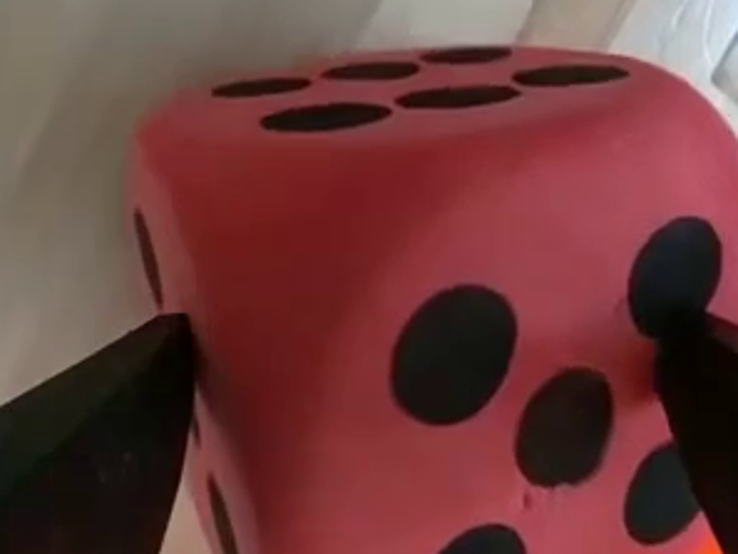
How far does the pink die located at (448,324) lie from the point of view of this shot? Measure in cm.
8.3 centimeters
Pick the farther one: the point at (612,73) or the point at (26,341).
The point at (26,341)
Compare the point at (657,132) with the point at (1,175): which one is closer to the camera?
The point at (657,132)
